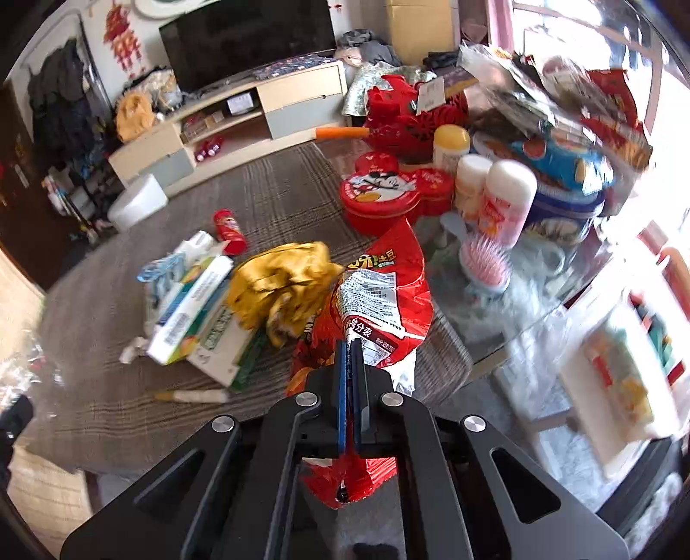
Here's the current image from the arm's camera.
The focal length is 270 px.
Camera-to-point at [178, 88] range? Report lengths in mm.
=> 1113 millimeters
distance from camera to the point at [470, 365]? Report lengths in mm.
=> 223 millimeters
I want the one farther from the camera, the point at [230, 200] or the point at [442, 191].
=> the point at [230, 200]
Depth of the point at [212, 213] from the viewer? Report lengths in mm.
=> 429 millimeters
